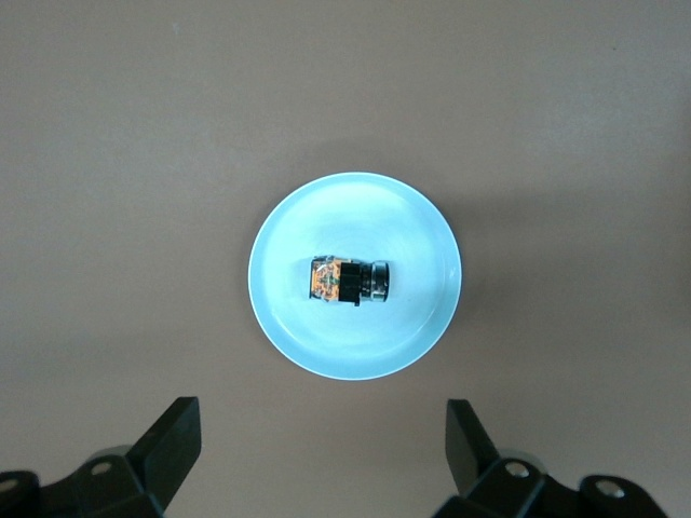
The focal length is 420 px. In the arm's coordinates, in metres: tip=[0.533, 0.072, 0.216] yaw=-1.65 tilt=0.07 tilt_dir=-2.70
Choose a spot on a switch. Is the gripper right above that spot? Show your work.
Switch: at (348, 281)
Where the gripper would land: (328, 303)
Error right in the image ≈ 0.017 m
Error up in the image ≈ 0.018 m
Image right, in the arm's axes = (cos(yaw), sin(yaw)) = (cos(-1.65), sin(-1.65)) = (-0.079, -0.997)
Image up, in the arm's axes = (-sin(yaw), cos(yaw)) = (0.997, -0.079)
Move = error right * image right + error up * image up = 0.017 * (-0.079, -0.997) + 0.018 * (0.997, -0.079) = (0.017, -0.018) m
Target = tip + move = (0.533, 0.072) + (0.017, -0.018) = (0.550, 0.054) m
Distance to move = sqrt(0.017^2 + (-0.018)^2) = 0.025 m
Lined up (within 0.02 m)? 0.025 >= 0.02, so no
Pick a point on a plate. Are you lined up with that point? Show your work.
Plate: at (416, 222)
Where the gripper would land: (328, 303)
Error right in the image ≈ 0.078 m
Error up in the image ≈ 0.065 m
Image right, in the arm's axes = (cos(yaw), sin(yaw)) = (cos(-1.65), sin(-1.65)) = (-0.079, -0.997)
Image up, in the arm's axes = (-sin(yaw), cos(yaw)) = (0.997, -0.079)
Move = error right * image right + error up * image up = 0.078 * (-0.079, -0.997) + 0.065 * (0.997, -0.079) = (0.059, -0.083) m
Target = tip + move = (0.533, 0.072) + (0.059, -0.083) = (0.592, -0.011) m
Distance to move = sqrt(0.059^2 + (-0.083)^2) = 0.102 m
Lined up (within 0.02 m)? 0.102 >= 0.02, so no
